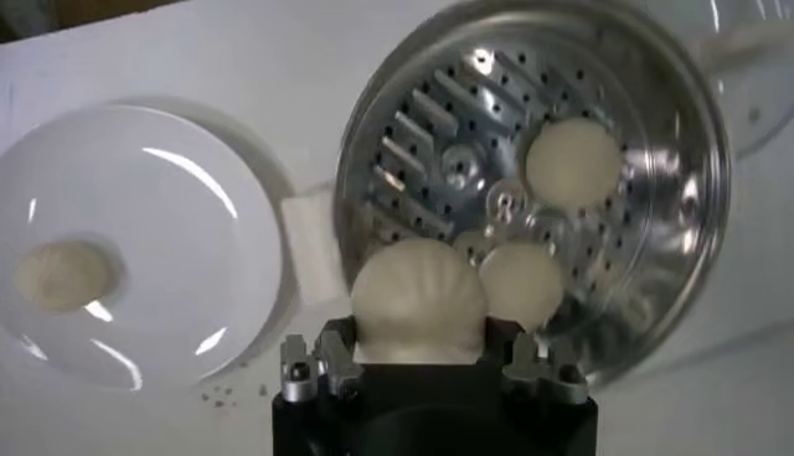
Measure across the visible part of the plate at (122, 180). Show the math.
Physical span ≈ 32.7 cm
Opposite edges: (140, 108), (140, 388)
Span in the image = 388 - 108 = 280 px
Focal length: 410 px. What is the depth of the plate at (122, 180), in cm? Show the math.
Depth = focal length × physical span / span in the image = 410 × 32.7 / 280 = 47.9 cm
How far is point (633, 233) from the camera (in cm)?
37.6
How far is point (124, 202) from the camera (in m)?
0.45
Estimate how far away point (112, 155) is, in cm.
43.9
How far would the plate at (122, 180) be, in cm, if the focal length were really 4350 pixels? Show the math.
Depth = focal length × physical span / span in the image = 4350 × 32.7 / 280 = 508.0 cm
